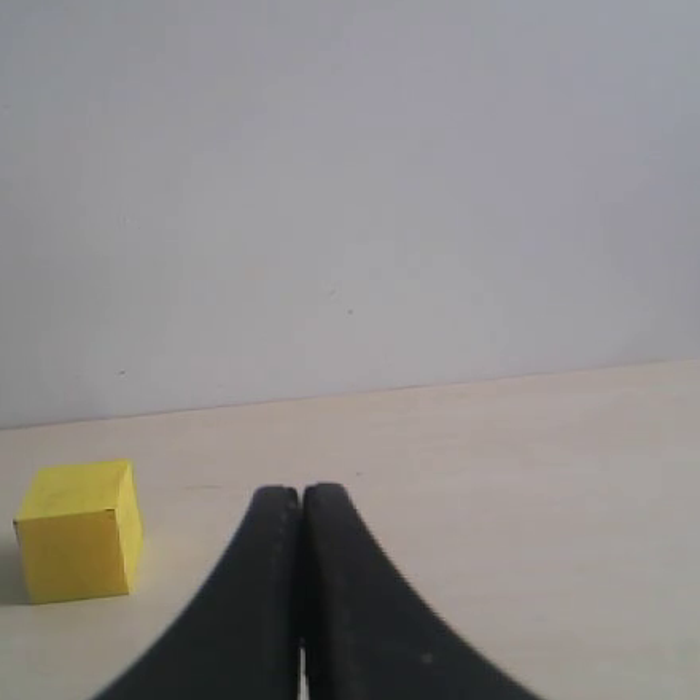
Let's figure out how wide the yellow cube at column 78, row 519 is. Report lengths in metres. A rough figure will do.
0.07 m
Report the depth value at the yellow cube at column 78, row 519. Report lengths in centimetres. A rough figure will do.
42 cm
